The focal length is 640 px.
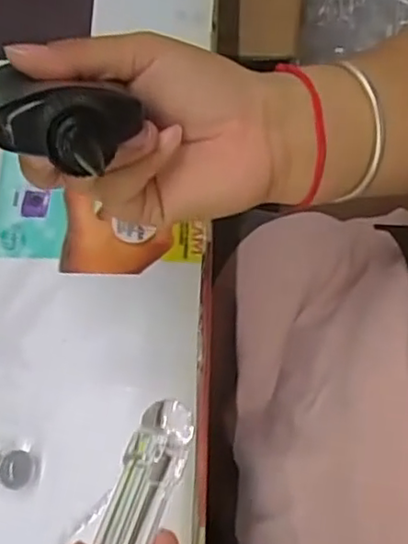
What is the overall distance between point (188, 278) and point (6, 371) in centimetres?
12.1

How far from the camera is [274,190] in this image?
0.289 meters

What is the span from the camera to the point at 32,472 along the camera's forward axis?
33.9 cm

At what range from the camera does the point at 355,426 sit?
34.3 cm

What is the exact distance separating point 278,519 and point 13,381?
186mm

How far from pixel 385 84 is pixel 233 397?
273 mm

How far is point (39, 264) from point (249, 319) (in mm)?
181

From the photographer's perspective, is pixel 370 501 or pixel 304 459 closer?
pixel 370 501

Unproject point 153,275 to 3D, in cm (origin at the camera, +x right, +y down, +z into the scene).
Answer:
(-3.1, 0.3, 38.9)

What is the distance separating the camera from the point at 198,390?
1.204ft

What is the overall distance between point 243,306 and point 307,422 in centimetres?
14.0

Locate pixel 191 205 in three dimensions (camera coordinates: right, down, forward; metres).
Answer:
(-0.006, -0.029, 0.286)

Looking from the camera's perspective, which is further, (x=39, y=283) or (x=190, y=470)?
(x=39, y=283)

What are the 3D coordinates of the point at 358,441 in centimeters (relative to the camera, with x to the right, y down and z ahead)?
(8.2, 9.1, 33.7)

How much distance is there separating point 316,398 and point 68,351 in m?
0.152

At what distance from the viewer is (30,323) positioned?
1.242 feet

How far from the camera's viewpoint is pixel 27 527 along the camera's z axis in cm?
34.1

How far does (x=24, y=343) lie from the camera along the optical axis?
37.5 centimetres

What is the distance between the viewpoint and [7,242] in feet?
1.295

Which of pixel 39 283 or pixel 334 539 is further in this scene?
pixel 39 283

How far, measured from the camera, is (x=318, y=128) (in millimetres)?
284
